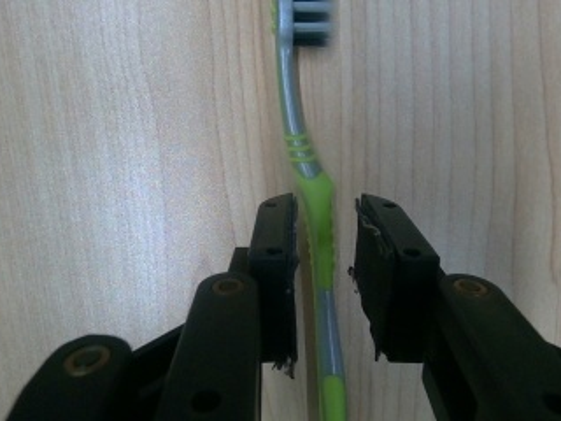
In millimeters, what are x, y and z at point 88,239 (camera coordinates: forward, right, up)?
(129, -64, -10)

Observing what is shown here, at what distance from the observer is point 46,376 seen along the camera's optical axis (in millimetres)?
55

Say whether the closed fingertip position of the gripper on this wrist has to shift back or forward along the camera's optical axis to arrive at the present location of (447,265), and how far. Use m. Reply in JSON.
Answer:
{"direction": "forward", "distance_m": 0.025}

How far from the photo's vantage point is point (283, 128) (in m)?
0.127

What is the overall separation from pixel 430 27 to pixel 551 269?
9.9 centimetres

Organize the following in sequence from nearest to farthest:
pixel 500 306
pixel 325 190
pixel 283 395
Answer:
pixel 500 306, pixel 325 190, pixel 283 395

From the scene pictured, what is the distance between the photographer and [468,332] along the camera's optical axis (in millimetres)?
59

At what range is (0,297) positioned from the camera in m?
0.130

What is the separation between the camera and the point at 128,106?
12.3cm

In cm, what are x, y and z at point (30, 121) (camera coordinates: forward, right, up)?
(12.2, -8.0, 2.8)

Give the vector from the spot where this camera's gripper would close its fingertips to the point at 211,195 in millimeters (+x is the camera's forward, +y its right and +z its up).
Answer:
(17, -35, 11)

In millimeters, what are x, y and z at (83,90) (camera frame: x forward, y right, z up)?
(122, -63, 38)

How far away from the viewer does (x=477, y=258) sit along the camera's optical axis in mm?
137

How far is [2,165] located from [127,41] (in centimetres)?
5.7

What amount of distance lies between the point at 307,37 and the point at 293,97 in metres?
0.018

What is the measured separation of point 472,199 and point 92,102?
132 millimetres

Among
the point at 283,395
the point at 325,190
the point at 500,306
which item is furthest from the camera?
the point at 283,395

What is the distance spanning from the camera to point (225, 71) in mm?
123

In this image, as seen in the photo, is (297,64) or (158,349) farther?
(297,64)

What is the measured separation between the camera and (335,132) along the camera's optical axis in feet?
0.419

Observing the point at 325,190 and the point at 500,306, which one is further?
the point at 325,190

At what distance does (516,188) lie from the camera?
0.439 feet

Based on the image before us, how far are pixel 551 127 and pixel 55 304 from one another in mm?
183

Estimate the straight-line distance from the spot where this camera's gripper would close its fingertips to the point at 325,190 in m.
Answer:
0.015

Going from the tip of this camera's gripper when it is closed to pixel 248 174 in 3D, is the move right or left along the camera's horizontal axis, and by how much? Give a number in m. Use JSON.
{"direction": "left", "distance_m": 0.022}

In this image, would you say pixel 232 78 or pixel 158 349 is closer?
pixel 158 349

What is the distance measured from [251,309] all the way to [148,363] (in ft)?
0.064
